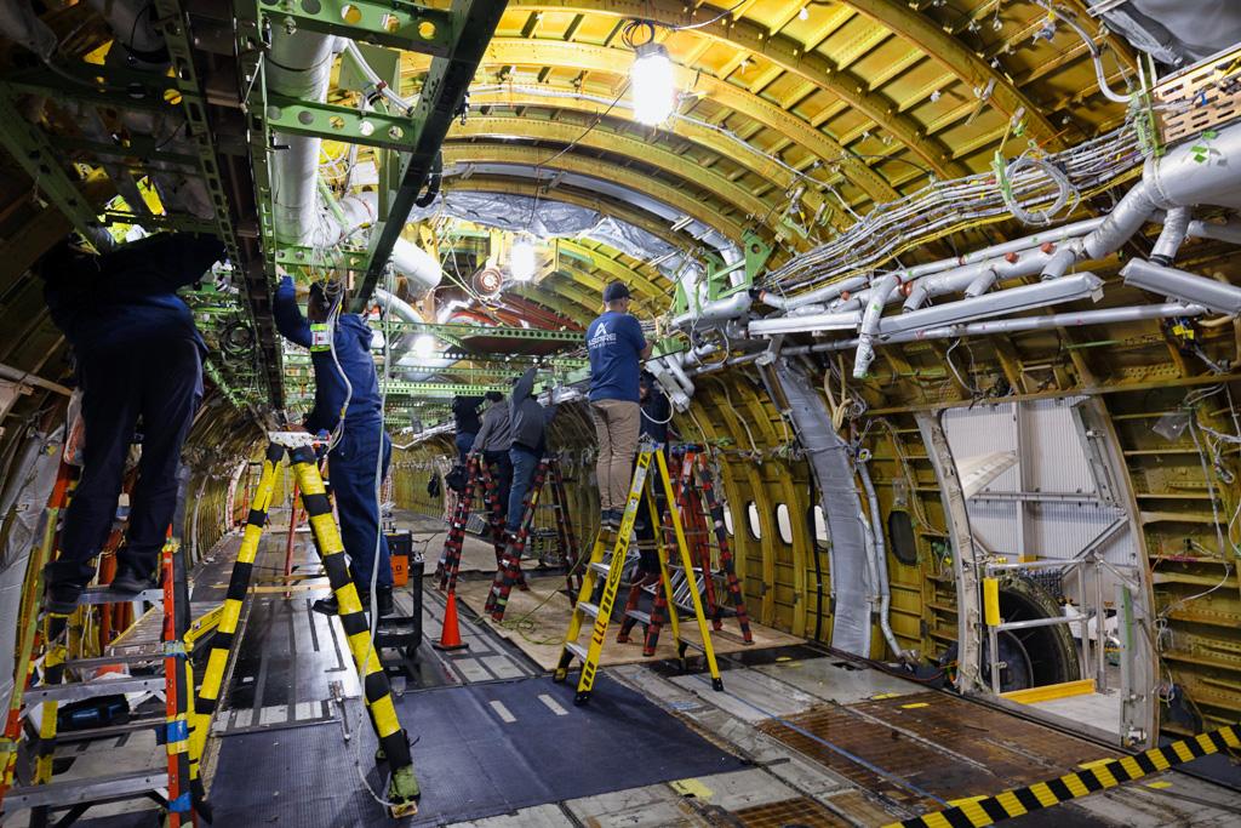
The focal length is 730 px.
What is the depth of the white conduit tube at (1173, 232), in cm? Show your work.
Opposite edges: (1183, 207), (1161, 263)
Actual size ~ 36.6 cm
Size in pixels = sqrt((1183 - 1161)**2 + (263 - 207)**2) = 60 px
Distance from the camera = focal length * actual size / size in pixels = 730 * 36.6 / 60 = 445.3 cm
